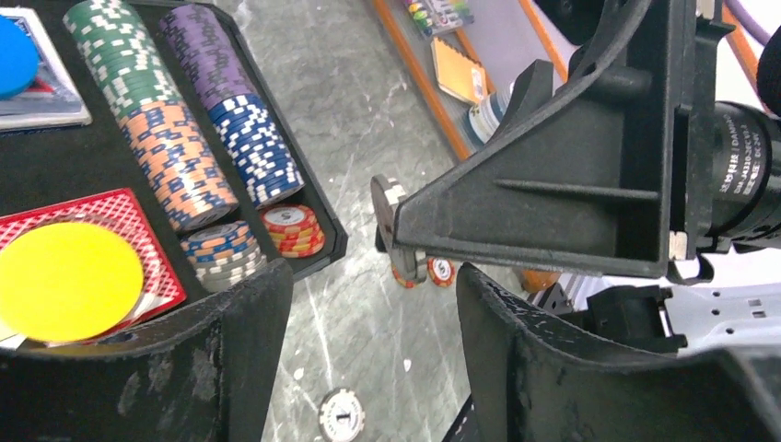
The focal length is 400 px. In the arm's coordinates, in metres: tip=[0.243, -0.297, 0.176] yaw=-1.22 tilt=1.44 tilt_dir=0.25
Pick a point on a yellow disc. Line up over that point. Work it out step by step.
Yellow disc: pixel (72, 272)
Where the gripper would land: (373, 270)
Offset right in the image ≈ -0.089 m
Offset up in the image ≈ 0.003 m
Image right, in the arm's axes = (cos(yaw), sin(yaw)) = (cos(-1.22), sin(-1.22)) = (0.344, -0.939)
Image up, in the arm's axes = (-sin(yaw), cos(yaw)) = (0.939, 0.344)
Move = offset right · image right + offset up · image up = -0.089 · (0.344, -0.939) + 0.003 · (0.939, 0.344) = (-0.028, 0.085) m
New position = tip + move = (0.243, -0.297) + (-0.028, 0.085) = (0.215, -0.212) m
Length of the move = √((-0.028)² + 0.085²) = 0.089 m
Lined up before moving (within 0.02 m)? 0.089 ≥ 0.02, so no
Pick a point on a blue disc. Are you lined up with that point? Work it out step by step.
Blue disc: pixel (20, 52)
Where the gripper would land: (373, 270)
Offset right in the image ≈ -0.139 m
Offset up in the image ≈ 0.095 m
Image right, in the arm's axes = (cos(yaw), sin(yaw)) = (cos(-1.22), sin(-1.22)) = (0.344, -0.939)
Image up, in the arm's axes = (-sin(yaw), cos(yaw)) = (0.939, 0.344)
Move = offset right · image right + offset up · image up = -0.139 · (0.344, -0.939) + 0.095 · (0.939, 0.344) = (0.041, 0.163) m
New position = tip + move = (0.243, -0.297) + (0.041, 0.163) = (0.284, -0.134) m
Length of the move = √(0.041² + 0.163²) = 0.168 m
Lined up (within 0.02 m)? 0.168 ≥ 0.02, so no
